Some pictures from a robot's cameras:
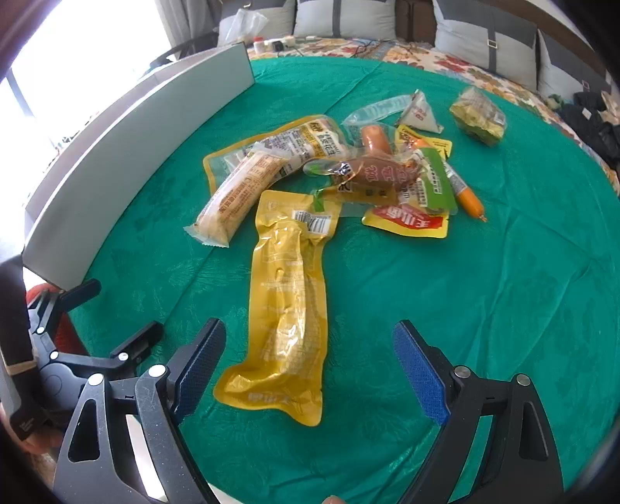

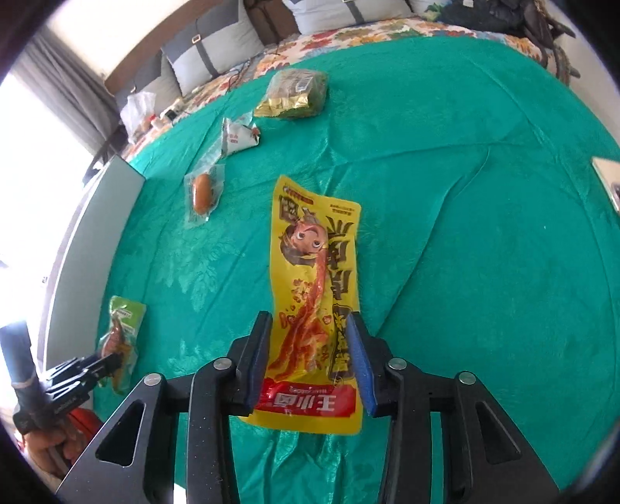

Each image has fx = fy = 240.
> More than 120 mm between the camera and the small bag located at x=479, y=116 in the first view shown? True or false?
true
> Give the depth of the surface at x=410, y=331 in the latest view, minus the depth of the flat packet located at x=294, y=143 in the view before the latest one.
-77 mm
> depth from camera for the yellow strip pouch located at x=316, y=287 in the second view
121 mm
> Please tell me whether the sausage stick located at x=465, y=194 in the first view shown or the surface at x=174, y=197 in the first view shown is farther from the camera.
the surface at x=174, y=197 in the first view shown
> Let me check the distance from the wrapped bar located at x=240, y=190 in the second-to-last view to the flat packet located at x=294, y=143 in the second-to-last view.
72 mm
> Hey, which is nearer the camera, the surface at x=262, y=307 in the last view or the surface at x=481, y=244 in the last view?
the surface at x=481, y=244 in the last view
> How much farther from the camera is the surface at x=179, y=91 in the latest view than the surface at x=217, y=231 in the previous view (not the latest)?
842 mm
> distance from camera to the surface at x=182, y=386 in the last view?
67 mm
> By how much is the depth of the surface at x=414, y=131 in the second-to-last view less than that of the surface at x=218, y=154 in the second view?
63 mm
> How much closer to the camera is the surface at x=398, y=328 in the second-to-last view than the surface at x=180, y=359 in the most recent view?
77 mm
